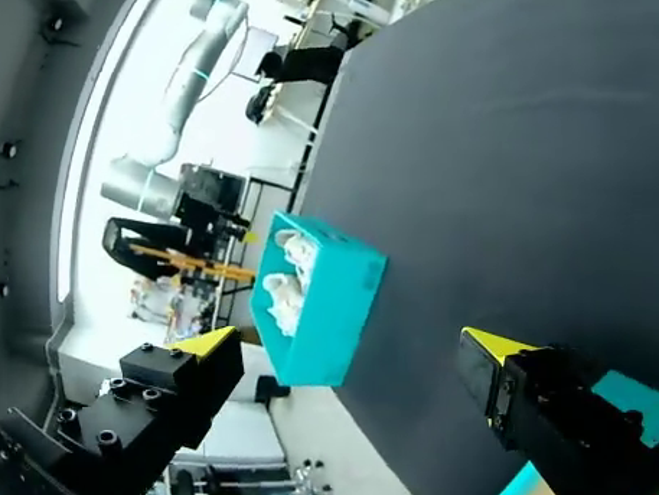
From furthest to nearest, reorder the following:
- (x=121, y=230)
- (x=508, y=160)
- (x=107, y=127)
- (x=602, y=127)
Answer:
(x=107, y=127) > (x=121, y=230) > (x=508, y=160) > (x=602, y=127)

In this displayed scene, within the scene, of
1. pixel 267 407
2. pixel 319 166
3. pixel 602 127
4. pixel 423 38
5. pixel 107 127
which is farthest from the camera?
pixel 267 407

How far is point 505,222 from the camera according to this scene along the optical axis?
34.9cm

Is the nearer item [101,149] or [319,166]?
[319,166]

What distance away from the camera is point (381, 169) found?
648 mm

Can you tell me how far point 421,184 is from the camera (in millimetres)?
518

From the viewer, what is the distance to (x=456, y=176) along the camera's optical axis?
44.2 centimetres

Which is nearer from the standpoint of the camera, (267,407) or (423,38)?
(423,38)

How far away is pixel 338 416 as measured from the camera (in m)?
1.930

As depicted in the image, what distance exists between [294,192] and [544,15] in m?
3.131

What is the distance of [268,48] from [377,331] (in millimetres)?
3233

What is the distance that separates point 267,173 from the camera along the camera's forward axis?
3223mm

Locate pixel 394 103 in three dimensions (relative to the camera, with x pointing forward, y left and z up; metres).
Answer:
(0.646, -0.150, 0.337)

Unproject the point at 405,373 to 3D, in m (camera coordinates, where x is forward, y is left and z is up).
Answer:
(0.455, -0.120, -0.206)

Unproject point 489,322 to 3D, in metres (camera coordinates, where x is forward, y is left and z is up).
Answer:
(0.343, -0.201, -0.100)

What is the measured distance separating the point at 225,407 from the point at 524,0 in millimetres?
3683

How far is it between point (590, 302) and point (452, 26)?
0.593m

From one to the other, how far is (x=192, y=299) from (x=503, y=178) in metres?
3.391

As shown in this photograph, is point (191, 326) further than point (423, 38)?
Yes

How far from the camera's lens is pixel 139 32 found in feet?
7.241

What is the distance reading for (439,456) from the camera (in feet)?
1.136

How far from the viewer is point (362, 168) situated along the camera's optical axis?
72.3 cm

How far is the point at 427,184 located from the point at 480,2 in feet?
1.360
